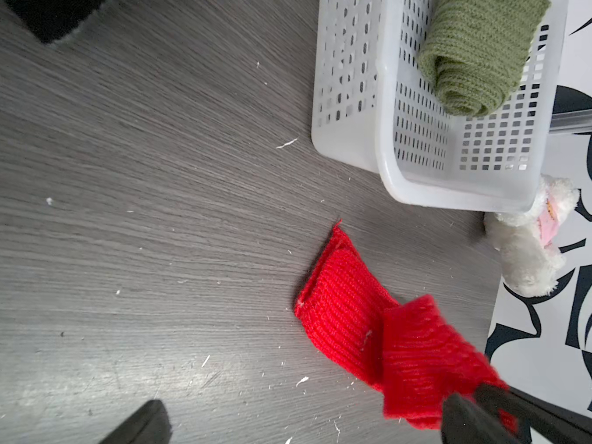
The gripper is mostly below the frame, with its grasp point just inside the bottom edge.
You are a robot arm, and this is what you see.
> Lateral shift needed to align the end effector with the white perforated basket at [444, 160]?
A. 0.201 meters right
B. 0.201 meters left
A
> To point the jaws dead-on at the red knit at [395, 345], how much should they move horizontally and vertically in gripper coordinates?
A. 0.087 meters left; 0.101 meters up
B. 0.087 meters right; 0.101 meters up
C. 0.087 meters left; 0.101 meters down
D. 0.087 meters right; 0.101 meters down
D
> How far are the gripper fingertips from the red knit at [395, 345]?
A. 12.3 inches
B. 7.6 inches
B
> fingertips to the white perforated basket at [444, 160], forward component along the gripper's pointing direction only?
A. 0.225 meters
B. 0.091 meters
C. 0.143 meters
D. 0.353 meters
D
